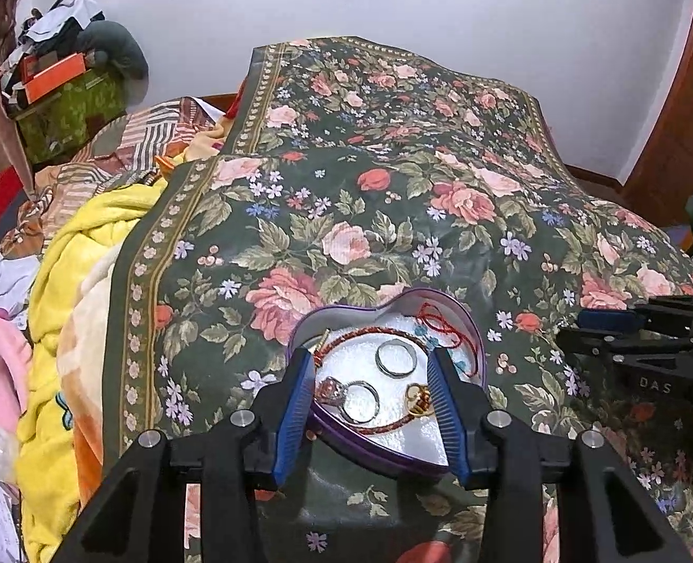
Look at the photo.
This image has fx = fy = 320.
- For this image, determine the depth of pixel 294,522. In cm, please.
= 11.9
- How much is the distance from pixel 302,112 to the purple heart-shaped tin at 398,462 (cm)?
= 51.7
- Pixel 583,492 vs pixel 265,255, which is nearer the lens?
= pixel 583,492
